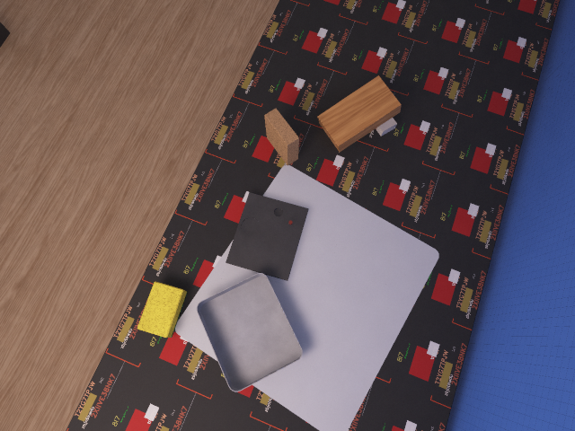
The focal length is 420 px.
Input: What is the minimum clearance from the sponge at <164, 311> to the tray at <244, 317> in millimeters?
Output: 38
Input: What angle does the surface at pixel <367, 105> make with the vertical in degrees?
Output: 77
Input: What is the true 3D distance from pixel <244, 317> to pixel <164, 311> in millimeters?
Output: 167
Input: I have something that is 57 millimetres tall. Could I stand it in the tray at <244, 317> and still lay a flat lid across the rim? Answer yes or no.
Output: No
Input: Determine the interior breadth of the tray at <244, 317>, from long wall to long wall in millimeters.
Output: 159
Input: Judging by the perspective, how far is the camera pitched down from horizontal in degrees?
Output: 74
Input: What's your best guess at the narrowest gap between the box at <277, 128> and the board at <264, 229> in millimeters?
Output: 92
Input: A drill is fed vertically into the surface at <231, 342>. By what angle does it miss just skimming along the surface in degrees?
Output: 90
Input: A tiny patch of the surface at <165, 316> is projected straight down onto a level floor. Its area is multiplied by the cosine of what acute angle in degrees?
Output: 0
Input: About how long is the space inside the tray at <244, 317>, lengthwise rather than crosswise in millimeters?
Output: 192
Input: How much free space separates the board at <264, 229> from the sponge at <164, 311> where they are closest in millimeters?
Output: 104
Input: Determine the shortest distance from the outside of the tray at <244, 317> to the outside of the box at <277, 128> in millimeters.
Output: 269
